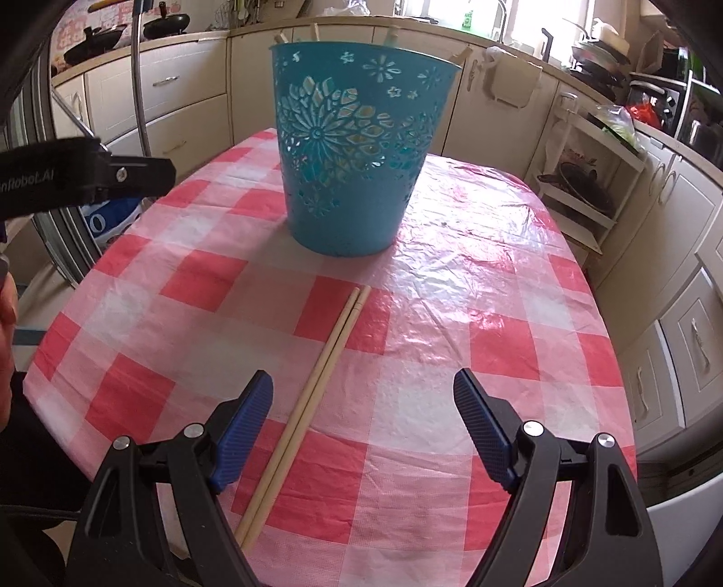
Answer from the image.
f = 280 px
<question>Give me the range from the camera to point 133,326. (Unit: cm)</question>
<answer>14.6 cm.</answer>
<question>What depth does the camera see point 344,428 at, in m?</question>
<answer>0.133 m.</answer>
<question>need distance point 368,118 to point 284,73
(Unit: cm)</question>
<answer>6.1 cm.</answer>
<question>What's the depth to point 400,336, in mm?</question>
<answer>176 mm.</answer>
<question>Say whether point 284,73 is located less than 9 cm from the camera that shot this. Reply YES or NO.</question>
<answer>NO.</answer>
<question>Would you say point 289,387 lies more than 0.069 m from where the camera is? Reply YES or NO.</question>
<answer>YES.</answer>
